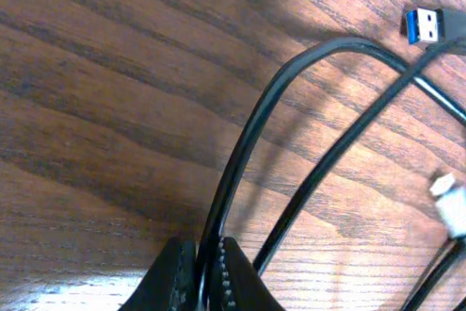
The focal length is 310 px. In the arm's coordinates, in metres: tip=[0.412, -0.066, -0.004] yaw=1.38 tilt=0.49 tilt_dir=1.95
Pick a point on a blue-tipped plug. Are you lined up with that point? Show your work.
Blue-tipped plug: at (425, 24)
Where the gripper would land: (199, 254)
Offset right in the image ≈ 0.092 m
Offset up in the image ≈ 0.075 m
Image right, in the arm's axes = (cos(yaw), sin(yaw)) = (cos(1.38), sin(1.38)) = (0.190, 0.982)
Image up, in the arm's axes = (-sin(yaw), cos(yaw)) = (-0.982, 0.190)
Move = offset right × image right + offset up × image up = 0.092 × (0.190, 0.982) + 0.075 × (-0.982, 0.190) = (-0.056, 0.105) m
Target = tip + move = (0.412, -0.066) + (-0.056, 0.105) = (0.356, 0.039) m
Distance to move = √((-0.056)² + 0.105²) = 0.119 m
Lined up (within 0.02 m)? 0.119 ≥ 0.02, so no
